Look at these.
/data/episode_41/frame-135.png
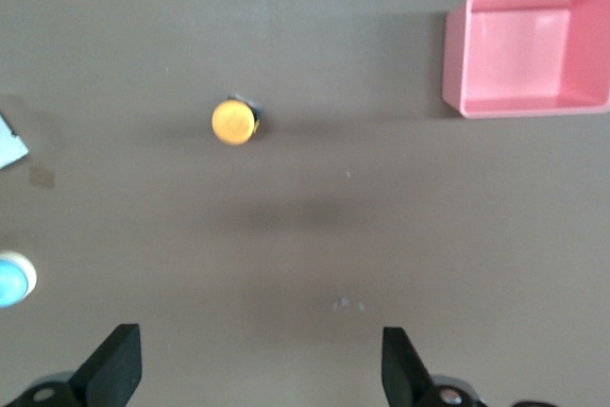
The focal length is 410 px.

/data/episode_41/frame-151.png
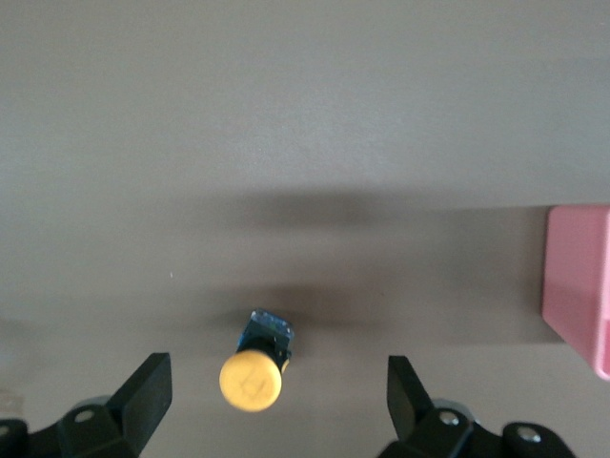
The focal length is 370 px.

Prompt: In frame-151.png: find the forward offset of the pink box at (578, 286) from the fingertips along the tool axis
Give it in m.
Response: 0.078 meters.

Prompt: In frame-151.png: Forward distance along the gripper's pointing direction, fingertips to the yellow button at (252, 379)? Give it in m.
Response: 0.057 meters.

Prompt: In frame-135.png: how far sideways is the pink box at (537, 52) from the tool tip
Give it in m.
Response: Right: 0.275 meters.

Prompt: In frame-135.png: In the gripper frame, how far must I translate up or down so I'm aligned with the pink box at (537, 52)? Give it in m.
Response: Up: 0.171 meters.

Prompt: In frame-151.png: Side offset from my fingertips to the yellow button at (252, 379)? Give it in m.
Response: Left: 0.023 meters.

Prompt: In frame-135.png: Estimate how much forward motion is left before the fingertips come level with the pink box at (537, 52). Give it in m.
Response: 0.291 meters.

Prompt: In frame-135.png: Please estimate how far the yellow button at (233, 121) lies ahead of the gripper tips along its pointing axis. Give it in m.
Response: 0.227 meters.

